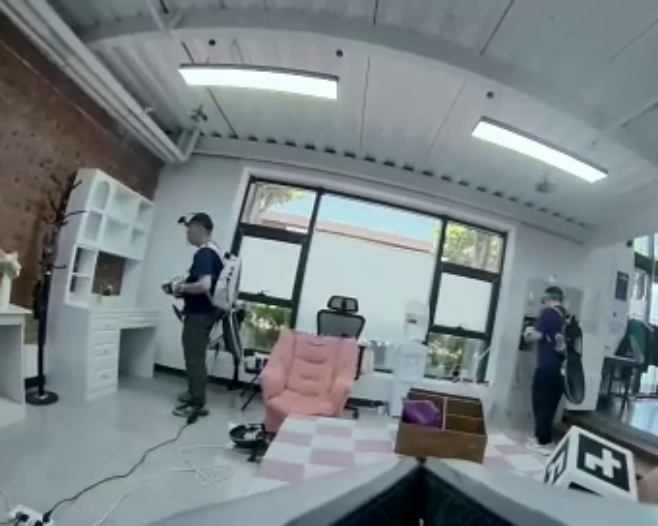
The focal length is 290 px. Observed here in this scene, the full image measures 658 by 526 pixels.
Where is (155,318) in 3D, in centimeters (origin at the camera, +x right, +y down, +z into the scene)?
(-192.2, 53.3, 316.1)

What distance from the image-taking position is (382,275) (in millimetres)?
3743

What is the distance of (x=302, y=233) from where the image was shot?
3881 mm

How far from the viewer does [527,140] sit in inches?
69.16

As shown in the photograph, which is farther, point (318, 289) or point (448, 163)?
point (318, 289)

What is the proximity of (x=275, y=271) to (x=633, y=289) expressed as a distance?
5.50 meters

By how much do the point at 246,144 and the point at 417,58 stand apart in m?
2.53

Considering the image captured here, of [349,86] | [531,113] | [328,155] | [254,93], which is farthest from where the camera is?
[328,155]

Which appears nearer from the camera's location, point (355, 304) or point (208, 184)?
point (355, 304)

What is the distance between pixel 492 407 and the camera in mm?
2830

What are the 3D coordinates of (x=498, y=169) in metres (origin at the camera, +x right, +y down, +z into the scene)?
(1.782, -1.115, 2.846)

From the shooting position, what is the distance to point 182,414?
7.664 feet

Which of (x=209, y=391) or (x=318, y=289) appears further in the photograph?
(x=318, y=289)

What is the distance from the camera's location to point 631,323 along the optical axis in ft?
9.48

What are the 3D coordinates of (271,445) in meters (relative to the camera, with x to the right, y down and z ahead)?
(-0.131, 0.351, 0.524)

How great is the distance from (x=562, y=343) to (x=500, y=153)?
6.626 ft

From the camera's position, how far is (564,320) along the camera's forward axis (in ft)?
7.07

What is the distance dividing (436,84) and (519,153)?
45.16 inches

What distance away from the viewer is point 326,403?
1930 millimetres

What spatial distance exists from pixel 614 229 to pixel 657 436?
2.70 meters

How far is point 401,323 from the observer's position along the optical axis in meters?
3.62

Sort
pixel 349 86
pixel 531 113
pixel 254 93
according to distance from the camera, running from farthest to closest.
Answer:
pixel 254 93
pixel 349 86
pixel 531 113

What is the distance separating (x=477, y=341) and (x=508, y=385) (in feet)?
2.84
